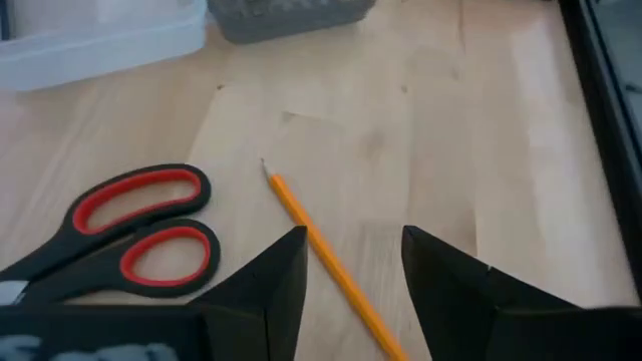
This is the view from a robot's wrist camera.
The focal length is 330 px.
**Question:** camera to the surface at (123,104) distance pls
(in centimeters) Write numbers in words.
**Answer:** Twenty centimetres

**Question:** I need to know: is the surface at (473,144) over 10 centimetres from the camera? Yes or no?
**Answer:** Yes

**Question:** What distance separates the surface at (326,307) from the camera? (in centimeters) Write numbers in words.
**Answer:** Seventeen centimetres

